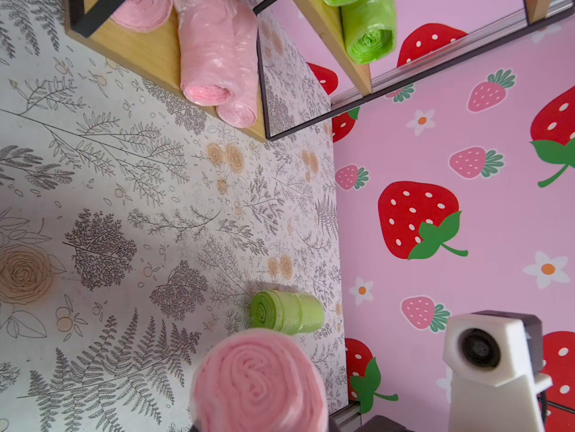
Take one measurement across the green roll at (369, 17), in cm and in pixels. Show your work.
Physical span ≈ 5.1 cm
Opposite edges: (342, 21), (396, 14)
Span in the image = √((396 - 342)² + (21 - 14)²) = 54 px
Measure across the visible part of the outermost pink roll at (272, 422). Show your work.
Physical span ≈ 3.5 cm
Opposite edges: (195, 422), (327, 422)
Span in the image = 327 - 195 = 132 px
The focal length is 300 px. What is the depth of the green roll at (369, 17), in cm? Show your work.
Depth = focal length × physical span / span in the image = 300 × 5.1 / 54 = 28.3 cm
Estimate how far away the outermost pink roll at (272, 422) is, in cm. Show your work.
Depth = focal length × physical span / span in the image = 300 × 3.5 / 132 = 8.0 cm
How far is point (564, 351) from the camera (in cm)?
50.0
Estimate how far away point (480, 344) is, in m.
0.162
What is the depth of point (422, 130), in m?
0.687
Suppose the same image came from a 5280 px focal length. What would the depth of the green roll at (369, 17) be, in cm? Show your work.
Depth = focal length × physical span / span in the image = 5280 × 5.1 / 54 = 498.7 cm
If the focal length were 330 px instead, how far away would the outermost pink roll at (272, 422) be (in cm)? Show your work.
Depth = focal length × physical span / span in the image = 330 × 3.5 / 132 = 8.8 cm
